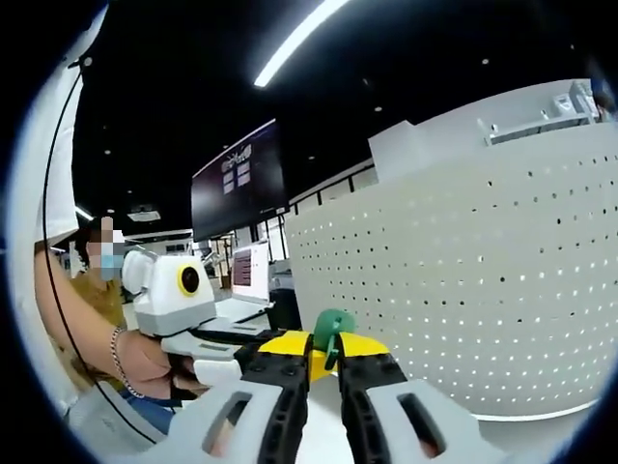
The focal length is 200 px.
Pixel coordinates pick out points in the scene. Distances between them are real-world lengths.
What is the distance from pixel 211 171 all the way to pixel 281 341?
0.93m

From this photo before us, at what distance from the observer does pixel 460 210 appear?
18.8cm

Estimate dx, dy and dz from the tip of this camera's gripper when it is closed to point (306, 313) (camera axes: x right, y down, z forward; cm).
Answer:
(-4.5, 12.1, 32.2)

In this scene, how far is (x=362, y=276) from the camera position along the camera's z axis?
1.025 ft

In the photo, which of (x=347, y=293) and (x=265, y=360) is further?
(x=347, y=293)

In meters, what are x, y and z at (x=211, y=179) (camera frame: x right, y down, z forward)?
(-0.490, -0.262, 0.797)

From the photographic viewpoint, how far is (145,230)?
4.34 m

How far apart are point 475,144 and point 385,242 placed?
2.63 meters

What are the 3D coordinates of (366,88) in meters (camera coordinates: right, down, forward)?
(0.564, -1.857, 2.005)

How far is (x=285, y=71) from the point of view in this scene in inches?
64.11

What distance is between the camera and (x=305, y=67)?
1618 millimetres

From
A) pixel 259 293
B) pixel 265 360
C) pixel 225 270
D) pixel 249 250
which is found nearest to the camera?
pixel 265 360

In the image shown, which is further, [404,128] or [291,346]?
[404,128]

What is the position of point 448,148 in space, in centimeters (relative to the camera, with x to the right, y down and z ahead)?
(165.3, -115.8, 209.4)

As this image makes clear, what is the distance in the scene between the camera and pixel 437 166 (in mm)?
201

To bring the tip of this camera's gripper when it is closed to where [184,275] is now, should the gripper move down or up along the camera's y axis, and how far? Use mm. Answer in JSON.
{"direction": "up", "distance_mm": 24}

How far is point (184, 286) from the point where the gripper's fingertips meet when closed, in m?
0.12

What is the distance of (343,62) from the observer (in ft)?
5.19

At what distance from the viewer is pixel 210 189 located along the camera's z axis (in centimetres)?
79.9

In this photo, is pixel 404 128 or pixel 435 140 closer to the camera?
pixel 435 140

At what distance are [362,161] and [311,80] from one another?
2078 millimetres

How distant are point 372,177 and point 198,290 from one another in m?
3.71

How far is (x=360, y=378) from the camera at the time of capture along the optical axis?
6.5 centimetres

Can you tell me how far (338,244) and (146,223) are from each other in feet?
20.53

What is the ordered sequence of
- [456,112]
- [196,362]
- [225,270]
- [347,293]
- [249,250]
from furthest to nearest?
1. [225,270]
2. [456,112]
3. [249,250]
4. [347,293]
5. [196,362]

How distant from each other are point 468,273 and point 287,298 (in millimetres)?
2453

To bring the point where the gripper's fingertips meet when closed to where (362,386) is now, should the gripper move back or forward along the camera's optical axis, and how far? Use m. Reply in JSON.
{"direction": "back", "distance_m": 0.068}
